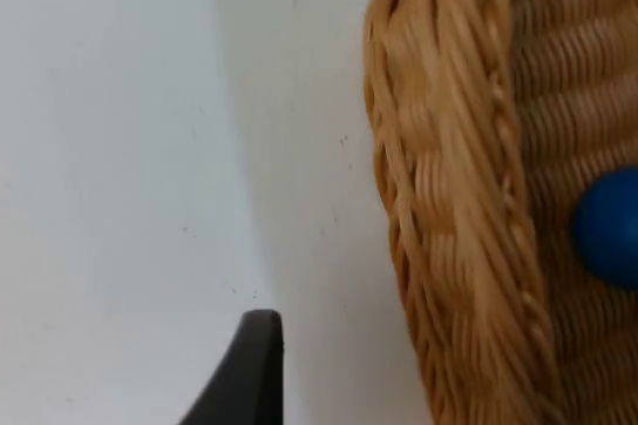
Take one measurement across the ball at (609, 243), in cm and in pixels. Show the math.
Real span ~ 4.0 cm
Opposite edges: (609, 173), (609, 283)
Apparent span = 283 - 173 = 110 px
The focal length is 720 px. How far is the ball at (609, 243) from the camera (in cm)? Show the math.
Distance = focal length * real span / apparent span = 720 * 4.0 / 110 = 26.2 cm
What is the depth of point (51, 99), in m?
0.189
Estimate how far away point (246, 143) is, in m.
0.221
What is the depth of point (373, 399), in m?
0.243
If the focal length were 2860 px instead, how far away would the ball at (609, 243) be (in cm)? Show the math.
Distance = focal length * real span / apparent span = 2860 * 4.0 / 110 = 104.0 cm
